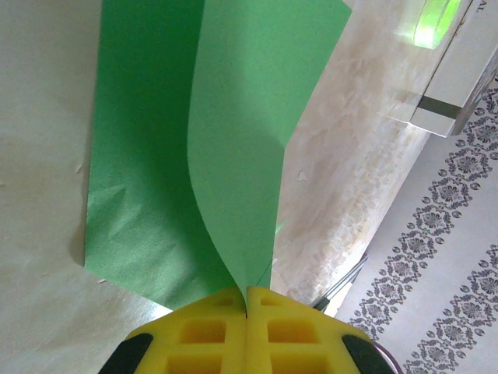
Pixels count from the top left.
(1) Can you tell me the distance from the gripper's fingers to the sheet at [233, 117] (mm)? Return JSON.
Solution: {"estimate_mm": 63}
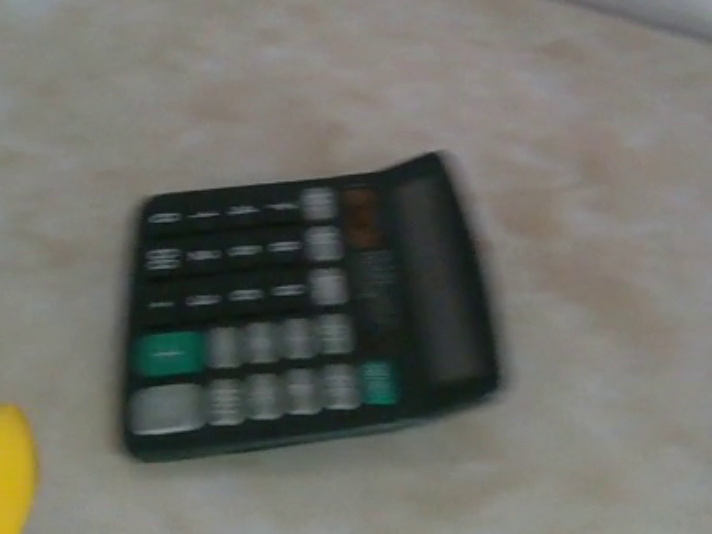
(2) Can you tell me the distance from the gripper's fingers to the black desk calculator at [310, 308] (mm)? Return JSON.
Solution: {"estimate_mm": 187}
